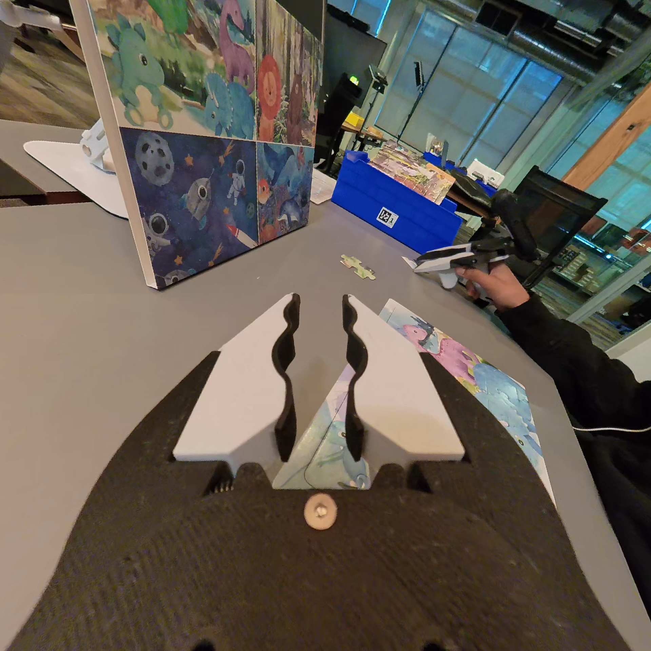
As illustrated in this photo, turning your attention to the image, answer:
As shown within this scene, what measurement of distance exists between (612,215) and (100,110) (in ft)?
24.418

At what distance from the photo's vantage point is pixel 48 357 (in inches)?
6.20

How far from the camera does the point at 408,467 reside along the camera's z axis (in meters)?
0.063

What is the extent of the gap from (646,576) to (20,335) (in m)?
0.468

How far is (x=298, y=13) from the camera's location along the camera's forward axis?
0.336 m

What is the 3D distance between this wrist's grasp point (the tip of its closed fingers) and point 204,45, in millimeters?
215

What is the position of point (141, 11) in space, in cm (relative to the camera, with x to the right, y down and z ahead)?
(-10.6, -18.2, 15.8)

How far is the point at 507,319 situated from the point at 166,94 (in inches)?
21.18

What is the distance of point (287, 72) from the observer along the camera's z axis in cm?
29.7

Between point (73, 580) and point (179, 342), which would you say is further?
point (179, 342)

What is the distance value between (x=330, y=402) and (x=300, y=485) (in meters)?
0.066

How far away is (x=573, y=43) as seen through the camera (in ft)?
12.522

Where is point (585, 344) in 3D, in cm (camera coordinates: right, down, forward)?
(40.0, 3.0, 42.1)

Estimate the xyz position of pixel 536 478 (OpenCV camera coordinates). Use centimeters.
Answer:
(4.6, 3.3, 5.9)

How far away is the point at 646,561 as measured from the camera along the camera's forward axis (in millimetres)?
216

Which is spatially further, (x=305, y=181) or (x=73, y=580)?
(x=305, y=181)

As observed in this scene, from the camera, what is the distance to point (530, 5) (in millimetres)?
3499

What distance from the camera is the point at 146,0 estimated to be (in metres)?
0.159

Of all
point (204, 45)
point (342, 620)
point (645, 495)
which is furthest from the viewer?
point (645, 495)

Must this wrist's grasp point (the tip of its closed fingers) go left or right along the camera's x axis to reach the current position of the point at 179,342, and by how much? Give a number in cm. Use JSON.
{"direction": "left", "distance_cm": 10.7}

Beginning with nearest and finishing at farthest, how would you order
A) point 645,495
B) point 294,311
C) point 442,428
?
1. point 442,428
2. point 294,311
3. point 645,495

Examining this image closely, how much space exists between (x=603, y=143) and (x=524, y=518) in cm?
324.8

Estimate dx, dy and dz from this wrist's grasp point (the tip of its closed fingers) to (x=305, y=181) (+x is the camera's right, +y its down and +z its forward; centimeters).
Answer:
(-3.0, -20.0, 25.4)

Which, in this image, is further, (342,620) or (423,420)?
(423,420)

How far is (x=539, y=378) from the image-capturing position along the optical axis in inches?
16.16

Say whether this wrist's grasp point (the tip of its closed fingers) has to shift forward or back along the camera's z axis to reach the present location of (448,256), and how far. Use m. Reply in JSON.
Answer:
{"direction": "forward", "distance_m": 0.381}

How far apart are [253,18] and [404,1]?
24.316ft
